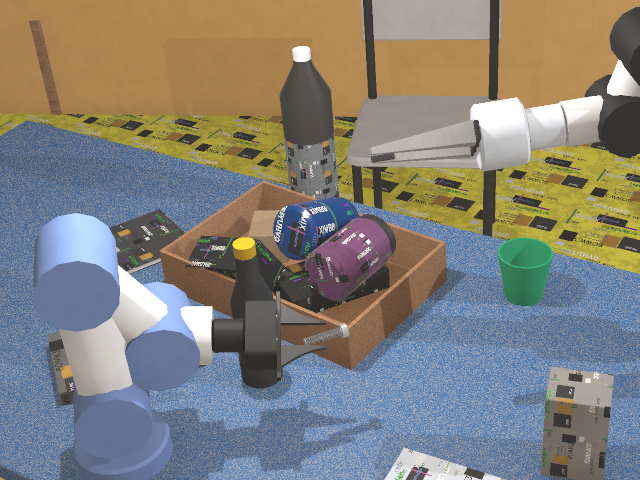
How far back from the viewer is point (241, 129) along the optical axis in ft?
13.672

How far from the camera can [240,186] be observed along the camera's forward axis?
6.418 ft

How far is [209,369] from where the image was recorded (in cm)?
151.3

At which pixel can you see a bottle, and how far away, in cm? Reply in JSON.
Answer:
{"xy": [309, 129], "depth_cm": 172.9}

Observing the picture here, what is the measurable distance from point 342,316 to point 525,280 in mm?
285

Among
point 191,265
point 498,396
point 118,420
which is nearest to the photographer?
point 118,420

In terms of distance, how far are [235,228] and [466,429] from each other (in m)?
0.604

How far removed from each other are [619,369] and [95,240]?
752 mm

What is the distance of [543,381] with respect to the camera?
56.53 inches

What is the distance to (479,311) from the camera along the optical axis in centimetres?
157.9

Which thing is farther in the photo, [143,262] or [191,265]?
[143,262]

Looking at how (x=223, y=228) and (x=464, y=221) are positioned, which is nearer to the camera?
(x=223, y=228)

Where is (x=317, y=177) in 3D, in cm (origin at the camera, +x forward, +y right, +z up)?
(178.1, -0.4, 10.9)

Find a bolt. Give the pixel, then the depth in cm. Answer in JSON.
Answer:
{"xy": [327, 335], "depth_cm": 133.6}

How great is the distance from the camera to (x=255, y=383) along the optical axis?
1.465 meters

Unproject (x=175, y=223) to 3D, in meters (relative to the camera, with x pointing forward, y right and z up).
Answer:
(1.862, -0.263, 0.030)

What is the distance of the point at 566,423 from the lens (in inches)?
48.55

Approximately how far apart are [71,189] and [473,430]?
3.277 feet

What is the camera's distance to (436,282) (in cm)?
162.5
